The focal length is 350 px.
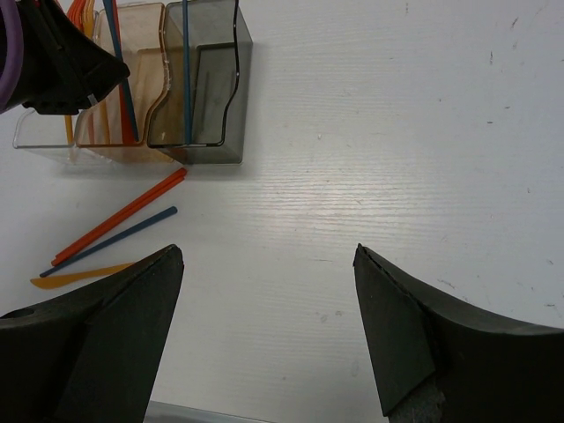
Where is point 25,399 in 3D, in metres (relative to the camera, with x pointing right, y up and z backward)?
(-0.047, -0.033, -0.062)

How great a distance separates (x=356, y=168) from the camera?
13.76 inches

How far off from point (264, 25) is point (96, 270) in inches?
13.58

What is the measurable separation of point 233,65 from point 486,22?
0.894 feet

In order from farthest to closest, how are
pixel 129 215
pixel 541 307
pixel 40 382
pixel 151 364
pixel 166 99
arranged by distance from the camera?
pixel 129 215 > pixel 166 99 > pixel 541 307 > pixel 151 364 > pixel 40 382

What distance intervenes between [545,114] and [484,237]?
13.2 cm

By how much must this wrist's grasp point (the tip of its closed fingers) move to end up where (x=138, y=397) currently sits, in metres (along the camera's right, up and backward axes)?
(-0.038, -0.039, 0.045)

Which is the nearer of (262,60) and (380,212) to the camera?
(380,212)

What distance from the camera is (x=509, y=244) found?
0.307 meters

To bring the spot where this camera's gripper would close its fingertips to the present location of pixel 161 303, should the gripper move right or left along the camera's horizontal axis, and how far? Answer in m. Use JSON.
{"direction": "left", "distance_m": 0.037}

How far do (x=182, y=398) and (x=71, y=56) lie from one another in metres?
0.326

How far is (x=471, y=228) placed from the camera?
1.038 feet

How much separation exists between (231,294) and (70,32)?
0.275 meters

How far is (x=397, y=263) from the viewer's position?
1.065ft

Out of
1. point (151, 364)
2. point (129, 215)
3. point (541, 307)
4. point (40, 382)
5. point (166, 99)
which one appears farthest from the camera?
point (129, 215)

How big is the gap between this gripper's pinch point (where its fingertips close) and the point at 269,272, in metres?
0.204

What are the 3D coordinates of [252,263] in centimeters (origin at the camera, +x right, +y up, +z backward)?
(-3.1, -4.7, -35.5)

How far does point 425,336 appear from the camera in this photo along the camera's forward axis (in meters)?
0.077

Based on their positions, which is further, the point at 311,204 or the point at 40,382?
the point at 311,204

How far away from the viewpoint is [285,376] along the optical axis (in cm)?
32.9

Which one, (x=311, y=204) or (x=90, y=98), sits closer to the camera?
(x=90, y=98)

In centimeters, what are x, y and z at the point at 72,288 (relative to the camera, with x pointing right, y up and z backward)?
(-24.2, -8.3, -39.5)

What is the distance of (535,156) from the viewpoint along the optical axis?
0.316m

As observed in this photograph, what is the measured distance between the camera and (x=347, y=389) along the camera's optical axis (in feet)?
1.033

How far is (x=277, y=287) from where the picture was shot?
345mm

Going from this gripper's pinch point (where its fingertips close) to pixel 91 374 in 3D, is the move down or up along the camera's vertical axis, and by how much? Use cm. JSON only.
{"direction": "down", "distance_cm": 2.0}

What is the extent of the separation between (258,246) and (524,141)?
10.79 inches
